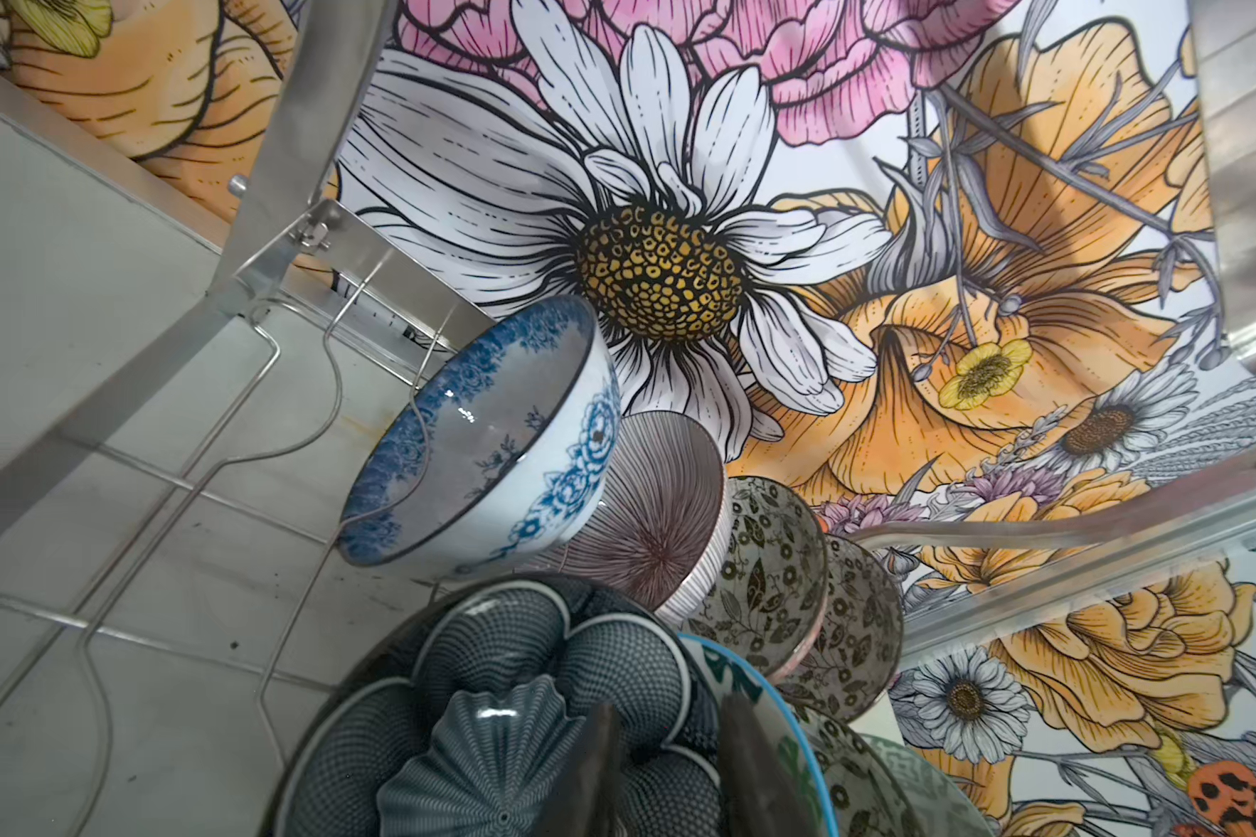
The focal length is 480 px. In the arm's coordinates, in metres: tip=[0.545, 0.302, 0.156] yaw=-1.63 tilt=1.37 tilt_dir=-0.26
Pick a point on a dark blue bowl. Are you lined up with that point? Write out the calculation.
Dark blue bowl: at (502, 700)
Spot straight below the gripper: (442, 813)
Error right in the picture ≈ 0.004 m
Error up in the picture ≈ 0.027 m
Picture right, in the arm's axes = (cos(yaw), sin(yaw)) = (cos(-1.63), sin(-1.63)) = (-0.059, -0.998)
Picture up, in the arm's axes = (-sin(yaw), cos(yaw)) = (0.998, -0.059)
Move = error right × picture right + error up × picture up = 0.004 × (-0.059, -0.998) + 0.027 × (0.998, -0.059) = (0.027, -0.006) m
Goal = tip + move = (0.545, 0.302) + (0.027, -0.006) = (0.572, 0.296) m
Distance to move = √(0.027² + (-0.006)²) = 0.028 m
Lined up (within 0.02 m)? 0.028 ≥ 0.02, so no
